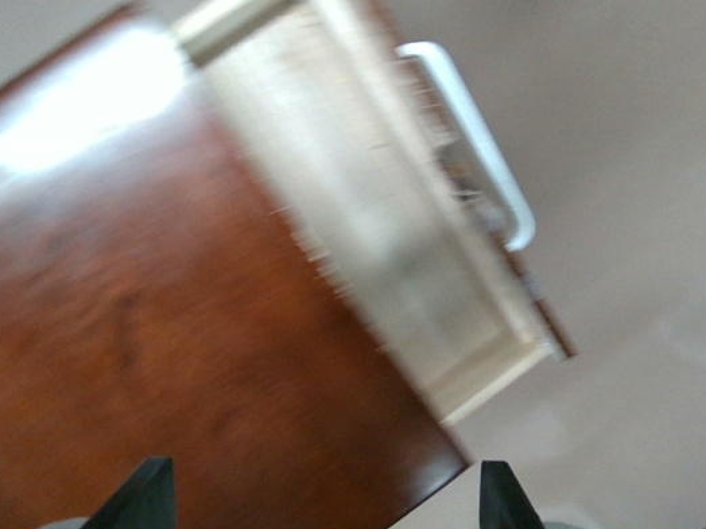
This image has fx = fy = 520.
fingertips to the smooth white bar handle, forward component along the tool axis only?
23.1cm
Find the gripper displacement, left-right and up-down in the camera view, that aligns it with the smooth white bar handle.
right by 12.9cm; up by 7.2cm
